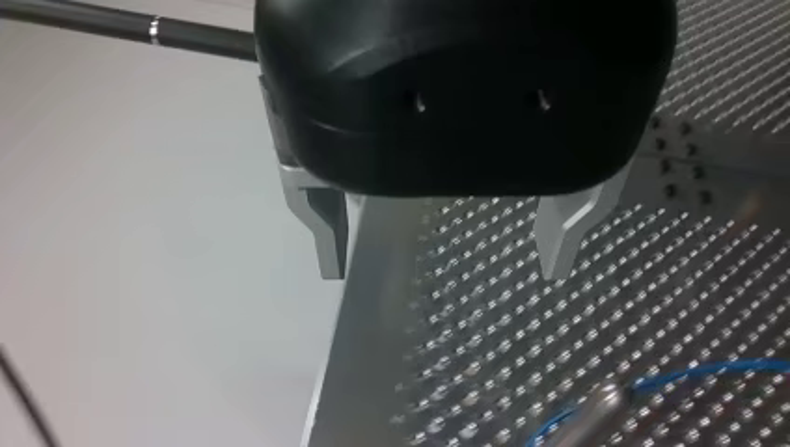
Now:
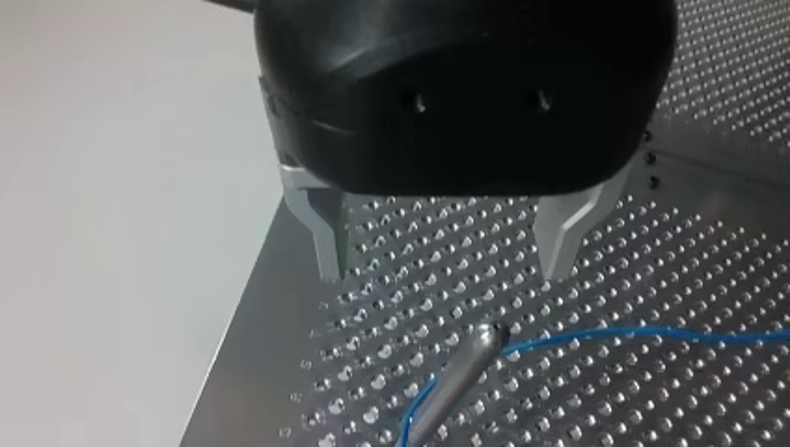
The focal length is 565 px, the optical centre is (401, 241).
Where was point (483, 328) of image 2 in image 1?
[608, 389]
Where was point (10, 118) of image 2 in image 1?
[89, 201]
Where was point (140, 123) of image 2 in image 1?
[210, 194]
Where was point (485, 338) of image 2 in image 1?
[611, 398]
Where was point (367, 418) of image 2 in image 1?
out of view
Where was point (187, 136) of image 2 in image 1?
[254, 201]
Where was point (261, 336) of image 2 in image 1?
[356, 391]
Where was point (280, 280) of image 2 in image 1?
[364, 334]
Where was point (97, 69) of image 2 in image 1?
[162, 145]
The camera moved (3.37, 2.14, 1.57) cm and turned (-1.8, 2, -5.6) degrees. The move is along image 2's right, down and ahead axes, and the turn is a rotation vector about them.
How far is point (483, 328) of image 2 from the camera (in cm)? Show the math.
Match in image 1: (608, 389)
Lens distortion: small
Without the rotation = (608, 389) rotated by (1.8, -2, 5.6) degrees = (570, 387)
Parallax in x = 570 - 483 = 87 px
Pixels from centre = 570 - 401 = 169 px
Depth = (focal length * move right - pixels from centre * move ahead) / parallax = (565 * 3.37 - 169 * 1.57) / 87 = (1904.05 - 265.33) / 87 = 1638.72 / 87 = 18.8 cm
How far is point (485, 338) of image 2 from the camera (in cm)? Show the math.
Match in image 1: (611, 398)
Lens distortion: small
Without the rotation = (611, 398) rotated by (1.8, -2, 5.6) degrees = (572, 396)
Parallax in x = 572 - 485 = 87 px
Pixels from centre = 572 - 401 = 171 px
Depth = (focal length * move right - pixels from centre * move ahead) / parallax = (565 * 3.37 - 171 * 1.57) / 87 = (1904.05 - 268.47) / 87 = 1635.58 / 87 = 18.8 cm
